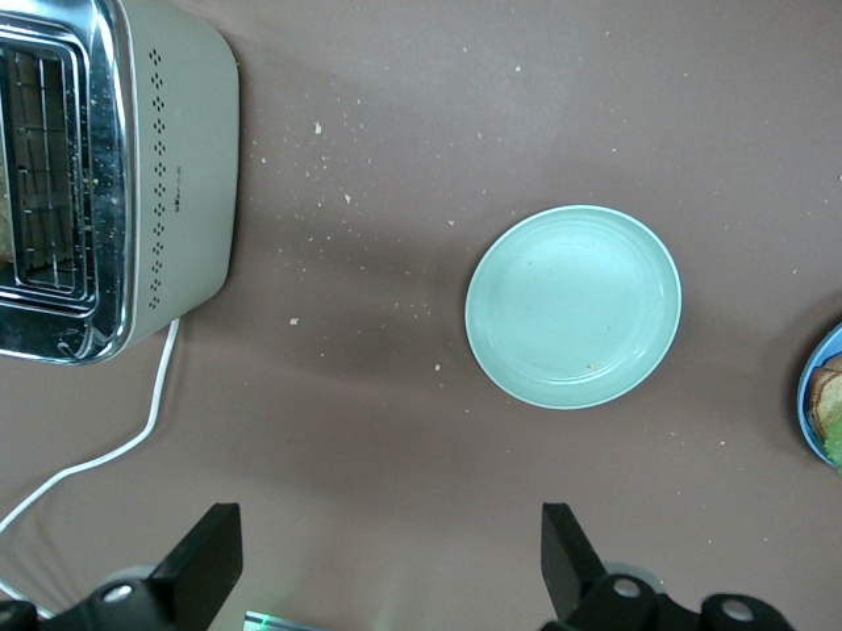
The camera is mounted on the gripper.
- How long would a straight line from the toaster near (121, 91) to the mint-green plate near (574, 303) be?
- Looks like 39 cm.
- Depth-wise, the toaster or the bread slice near (820, 397): which comes first?
- The nearer one is the toaster.
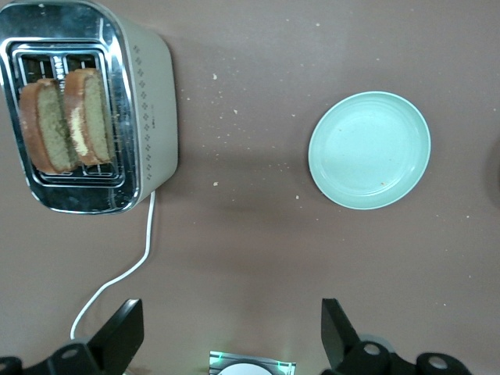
- How long would a straight line from the bread slice near (44, 126) to the blue plate near (370, 144) be?
- Looks like 47 cm.
- Depth-wise, the bread slice near (44, 126) or the blue plate: which comes first?
- The nearer one is the bread slice.
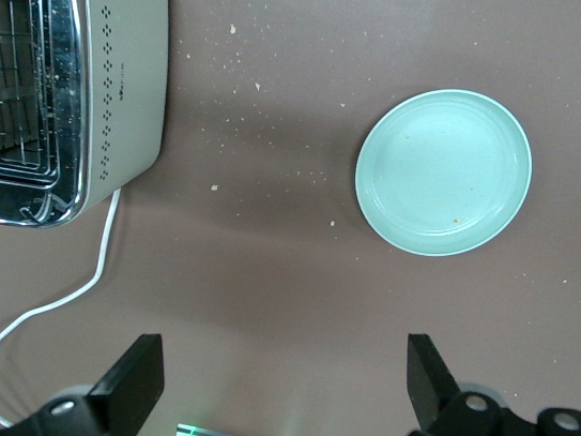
- How long would a straight line from the mint-green plate near (445, 165) to the toaster near (67, 19) be?
- Looks like 39 cm.
- Depth-wise, the toaster or the mint-green plate: which comes first?
- The nearer one is the toaster.
